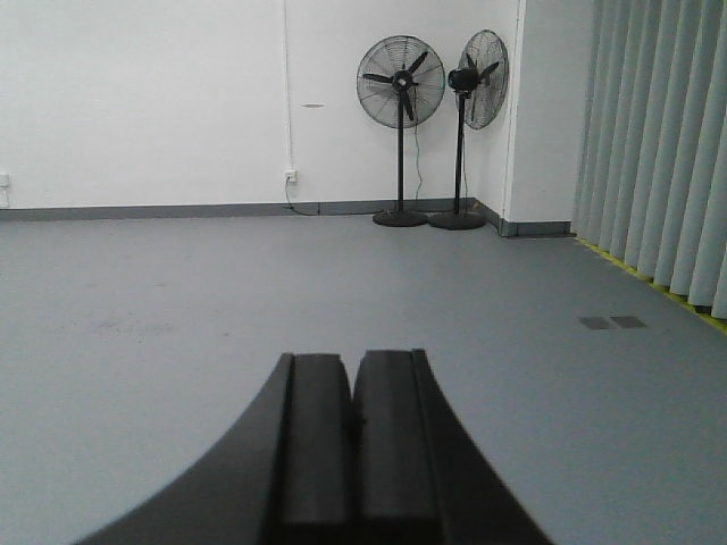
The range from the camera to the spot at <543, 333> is 222.8 cm.
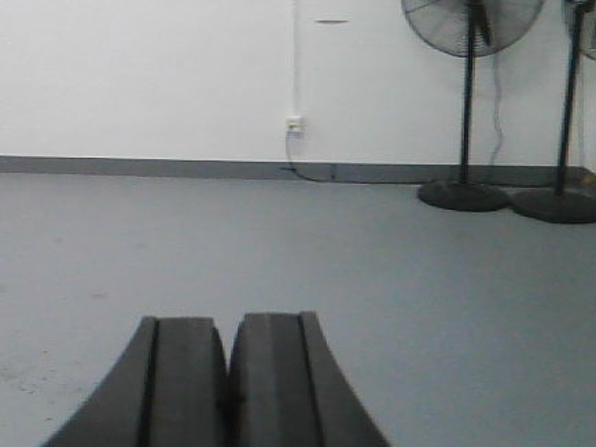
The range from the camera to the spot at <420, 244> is 269.5 cm.
